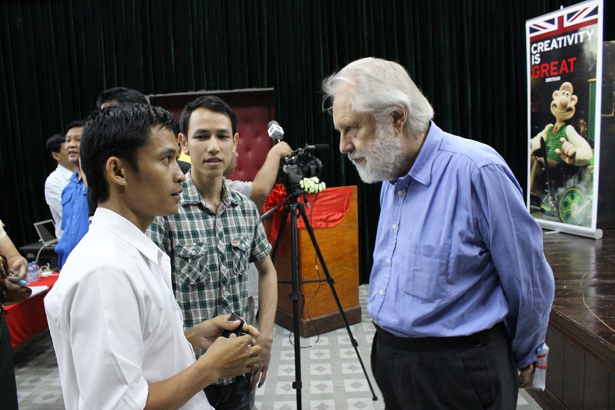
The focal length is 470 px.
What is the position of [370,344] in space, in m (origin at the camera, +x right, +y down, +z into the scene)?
(0.44, 0.97, 3.25)

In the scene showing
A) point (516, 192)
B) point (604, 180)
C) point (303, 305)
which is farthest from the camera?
point (604, 180)

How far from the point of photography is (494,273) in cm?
125

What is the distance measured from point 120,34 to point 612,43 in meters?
4.83

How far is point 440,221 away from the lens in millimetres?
1229

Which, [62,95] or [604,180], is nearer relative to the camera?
[604,180]

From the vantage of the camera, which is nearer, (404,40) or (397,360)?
(397,360)

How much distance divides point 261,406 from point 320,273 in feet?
3.96

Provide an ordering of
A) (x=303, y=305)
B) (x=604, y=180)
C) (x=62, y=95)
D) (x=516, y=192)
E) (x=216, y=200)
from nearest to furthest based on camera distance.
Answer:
(x=516, y=192) → (x=216, y=200) → (x=303, y=305) → (x=604, y=180) → (x=62, y=95)

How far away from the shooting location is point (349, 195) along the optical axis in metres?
3.67

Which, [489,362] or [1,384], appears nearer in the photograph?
[489,362]

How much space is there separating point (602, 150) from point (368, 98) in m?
4.01

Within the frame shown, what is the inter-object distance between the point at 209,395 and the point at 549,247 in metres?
3.01

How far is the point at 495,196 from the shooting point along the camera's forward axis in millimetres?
1163

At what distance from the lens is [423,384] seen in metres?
1.28

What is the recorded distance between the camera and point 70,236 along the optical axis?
2.36m

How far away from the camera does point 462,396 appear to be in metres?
1.25

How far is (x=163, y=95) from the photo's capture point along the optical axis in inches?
197

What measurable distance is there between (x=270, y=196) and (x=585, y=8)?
2784 mm

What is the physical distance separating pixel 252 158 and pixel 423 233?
157 inches

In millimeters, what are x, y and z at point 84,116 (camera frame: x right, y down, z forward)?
(-2452, -970, 5160)

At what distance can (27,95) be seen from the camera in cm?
527

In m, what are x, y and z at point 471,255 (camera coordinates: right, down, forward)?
(0.42, 0.13, 1.20)
